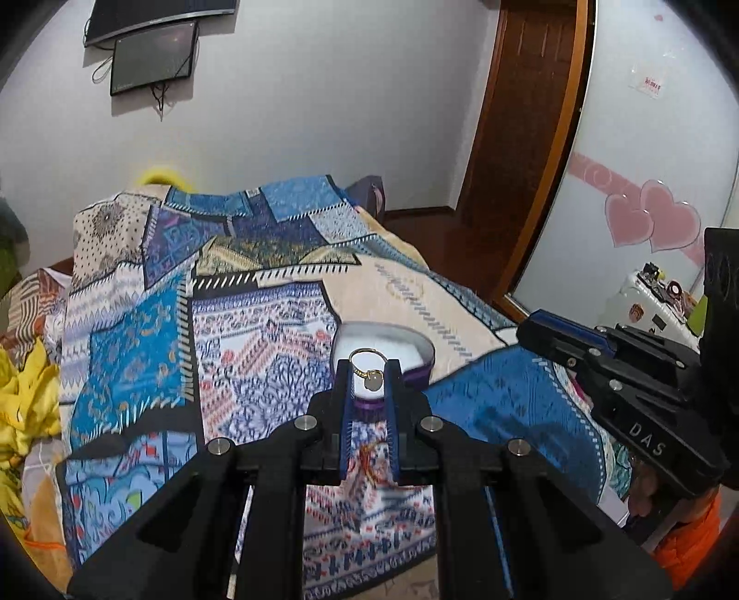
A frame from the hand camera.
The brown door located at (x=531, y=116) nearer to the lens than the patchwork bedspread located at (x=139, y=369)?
No.
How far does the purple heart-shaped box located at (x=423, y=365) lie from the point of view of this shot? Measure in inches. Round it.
10 inches.
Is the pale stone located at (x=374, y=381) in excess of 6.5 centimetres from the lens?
Yes.
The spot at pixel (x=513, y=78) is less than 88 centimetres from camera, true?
No.
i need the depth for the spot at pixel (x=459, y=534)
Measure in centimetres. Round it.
4 centimetres.
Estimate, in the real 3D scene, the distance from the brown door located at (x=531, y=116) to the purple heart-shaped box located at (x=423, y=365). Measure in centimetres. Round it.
193 centimetres.
